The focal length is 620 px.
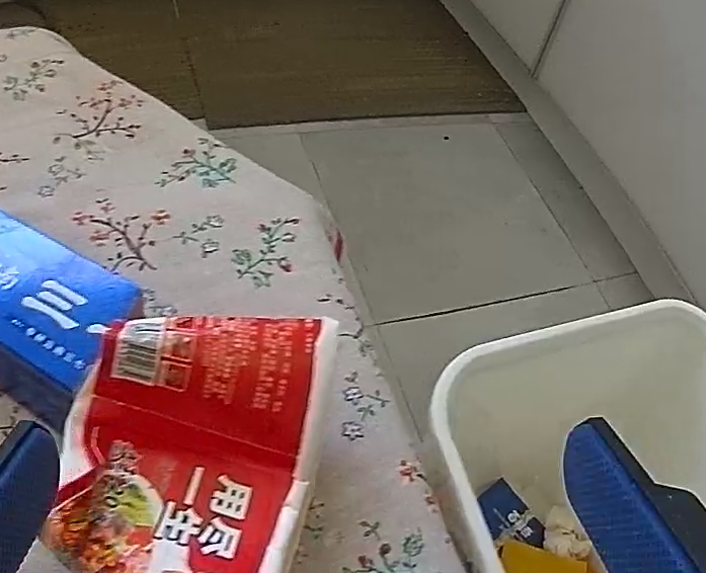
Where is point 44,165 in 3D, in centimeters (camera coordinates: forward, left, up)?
(33.3, 18.2, 7.0)

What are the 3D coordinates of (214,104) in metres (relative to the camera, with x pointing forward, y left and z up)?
(0.785, 0.181, 0.239)

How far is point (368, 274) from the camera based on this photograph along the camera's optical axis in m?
0.672

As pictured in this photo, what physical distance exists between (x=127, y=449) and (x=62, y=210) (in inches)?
6.42

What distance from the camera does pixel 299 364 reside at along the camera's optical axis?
232mm

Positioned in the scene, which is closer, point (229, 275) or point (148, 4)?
point (229, 275)

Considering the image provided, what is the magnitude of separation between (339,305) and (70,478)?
0.166 meters

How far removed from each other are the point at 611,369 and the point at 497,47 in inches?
28.50

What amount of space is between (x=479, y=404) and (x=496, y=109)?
679mm

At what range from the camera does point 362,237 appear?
0.700 metres

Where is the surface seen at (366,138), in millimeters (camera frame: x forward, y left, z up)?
(801, -18, 193)

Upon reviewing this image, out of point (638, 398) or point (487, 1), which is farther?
point (487, 1)

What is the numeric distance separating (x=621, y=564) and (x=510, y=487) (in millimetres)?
472

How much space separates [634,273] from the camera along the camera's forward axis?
75.9cm

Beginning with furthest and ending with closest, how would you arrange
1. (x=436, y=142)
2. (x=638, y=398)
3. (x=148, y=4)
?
(x=148, y=4) > (x=436, y=142) > (x=638, y=398)

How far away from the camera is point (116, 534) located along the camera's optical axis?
0.194m

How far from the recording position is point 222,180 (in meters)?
0.361

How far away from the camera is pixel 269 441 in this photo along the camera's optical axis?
0.752ft

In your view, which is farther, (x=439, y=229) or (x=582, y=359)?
(x=439, y=229)

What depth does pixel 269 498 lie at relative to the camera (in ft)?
0.737

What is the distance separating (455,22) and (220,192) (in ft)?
2.773

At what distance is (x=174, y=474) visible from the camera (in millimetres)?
218

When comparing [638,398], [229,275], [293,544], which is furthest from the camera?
[638,398]
